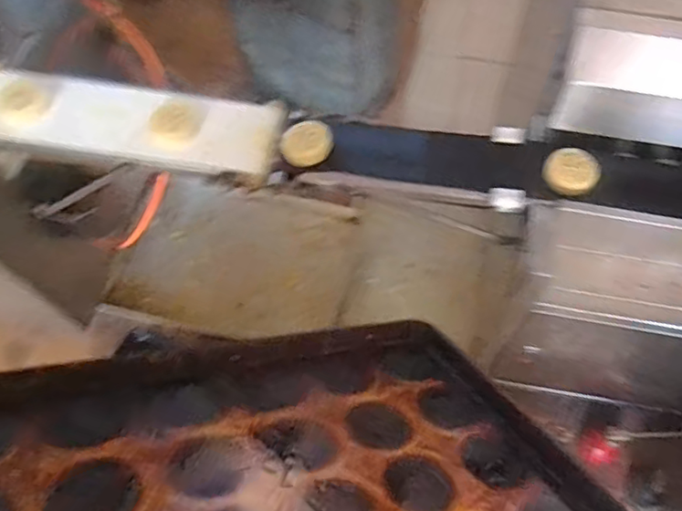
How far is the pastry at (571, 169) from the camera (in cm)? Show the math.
Opposite edges: (541, 172), (602, 172)
True size ≈ 9.1 cm
Apparent size = 602 − 541 = 61 px
Focal length ≈ 580 px
Distance from the camera = focal length × true size ÷ apparent size = 580 × 9.1 ÷ 61 = 86.5 cm
